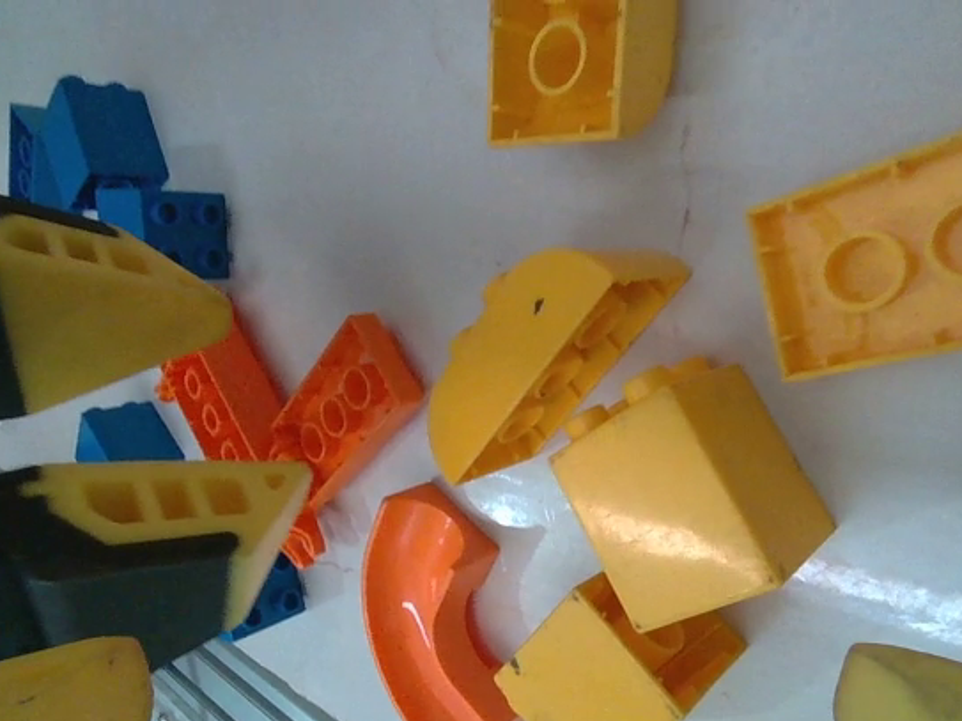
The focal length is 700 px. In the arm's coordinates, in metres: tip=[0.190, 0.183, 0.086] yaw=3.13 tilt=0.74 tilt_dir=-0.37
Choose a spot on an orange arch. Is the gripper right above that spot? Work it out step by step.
Orange arch: pixel (426, 638)
Going straight down, the gripper lands at: (654, 567)
Offset right in the image ≈ -0.078 m
Offset up in the image ≈ -0.052 m
Image right, in the arm's axes = (cos(yaw), sin(yaw)) = (cos(3.13), sin(3.13)) = (-1.000, 0.012)
Image up, in the arm's axes = (-sin(yaw), cos(yaw)) = (-0.012, -1.000)
Move = offset right × image right + offset up × image up = -0.078 × (-1.000, 0.012) + (-0.052) × (-0.012, -1.000) = (0.079, 0.051) m
New position = tip + move = (0.190, 0.183) + (0.079, 0.051) = (0.269, 0.234) m
Length of the move = √(0.079² + 0.051²) = 0.094 m
Lined up (within 0.02 m)? 0.094 ≥ 0.02, so no
